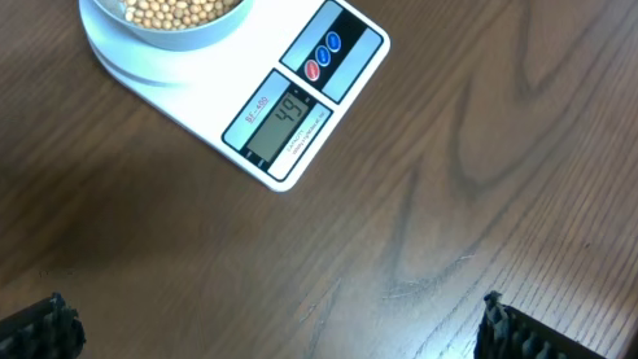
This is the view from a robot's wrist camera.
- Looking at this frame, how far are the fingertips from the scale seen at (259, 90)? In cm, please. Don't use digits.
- Twenty-three centimetres.
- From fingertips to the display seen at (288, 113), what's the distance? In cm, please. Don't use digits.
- Twenty-three centimetres.
